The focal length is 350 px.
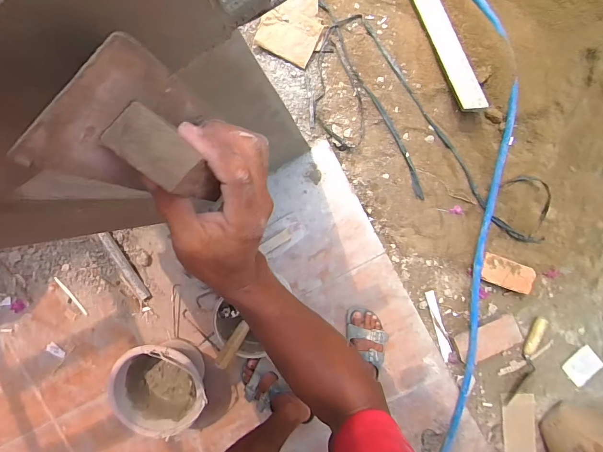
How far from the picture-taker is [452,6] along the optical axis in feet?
2.863

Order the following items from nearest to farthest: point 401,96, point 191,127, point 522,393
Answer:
1. point 191,127
2. point 401,96
3. point 522,393

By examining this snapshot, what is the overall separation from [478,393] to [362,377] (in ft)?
2.600

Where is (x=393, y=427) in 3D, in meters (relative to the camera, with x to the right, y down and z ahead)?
(0.091, 0.200, 0.344)

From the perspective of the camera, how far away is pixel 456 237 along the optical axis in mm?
954

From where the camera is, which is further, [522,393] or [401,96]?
[522,393]

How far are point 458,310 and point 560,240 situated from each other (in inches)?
13.10

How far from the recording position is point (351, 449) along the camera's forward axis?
32.0 centimetres

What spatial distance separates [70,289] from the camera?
3.367 ft

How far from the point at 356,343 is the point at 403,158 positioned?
19.75 inches

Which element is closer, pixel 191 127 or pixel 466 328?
pixel 191 127

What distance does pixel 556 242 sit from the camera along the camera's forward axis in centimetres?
95.4

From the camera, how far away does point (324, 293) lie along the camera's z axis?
96.9 centimetres

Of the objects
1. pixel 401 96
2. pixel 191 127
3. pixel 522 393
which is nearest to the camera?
pixel 191 127

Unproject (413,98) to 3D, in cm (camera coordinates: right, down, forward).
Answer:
(29.1, -33.2, 90.3)

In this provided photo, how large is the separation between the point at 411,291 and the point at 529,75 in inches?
23.81

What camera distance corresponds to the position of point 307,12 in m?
0.944

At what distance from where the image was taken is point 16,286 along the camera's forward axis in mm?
1034

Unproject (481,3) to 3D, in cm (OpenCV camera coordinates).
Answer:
(42.6, -52.8, 82.4)

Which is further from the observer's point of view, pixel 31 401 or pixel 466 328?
pixel 31 401

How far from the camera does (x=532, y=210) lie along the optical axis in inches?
33.60

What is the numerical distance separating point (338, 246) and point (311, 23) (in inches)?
24.00

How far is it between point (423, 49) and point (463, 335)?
76.2 centimetres
